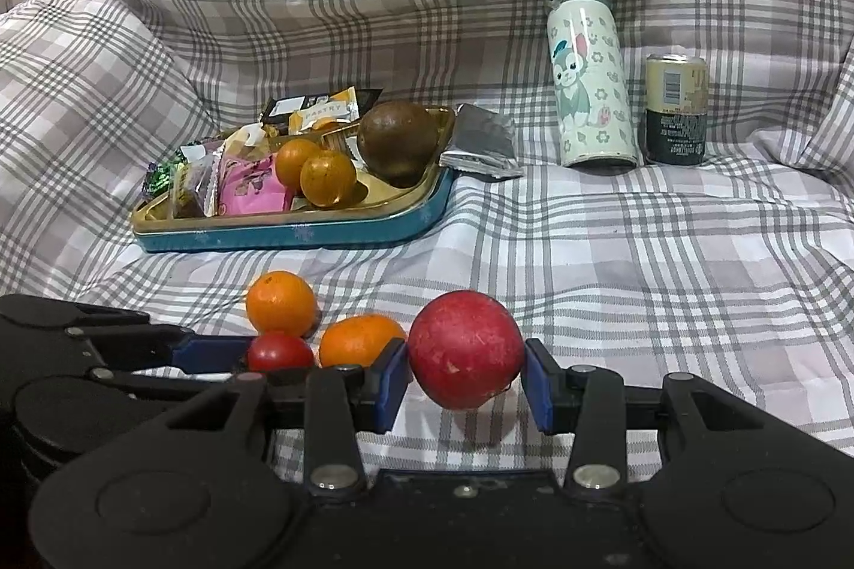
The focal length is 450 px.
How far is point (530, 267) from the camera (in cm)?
26.8
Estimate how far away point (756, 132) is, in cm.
35.8
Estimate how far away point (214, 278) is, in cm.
29.5
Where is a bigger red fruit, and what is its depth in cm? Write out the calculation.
Position in the image: (464, 344)
Edge pixels: (416, 380), (510, 316)
Size in pixels = sqrt((510 - 416)**2 + (380 - 316)**2) = 114 px
True size ~ 3.6 cm
Distance from the camera = focal length * true size / size in pixels = 450 * 3.6 / 114 = 14.2 cm
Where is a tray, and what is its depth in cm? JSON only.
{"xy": [382, 212], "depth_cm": 29.1}
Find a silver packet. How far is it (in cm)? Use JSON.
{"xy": [481, 142], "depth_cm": 36.9}
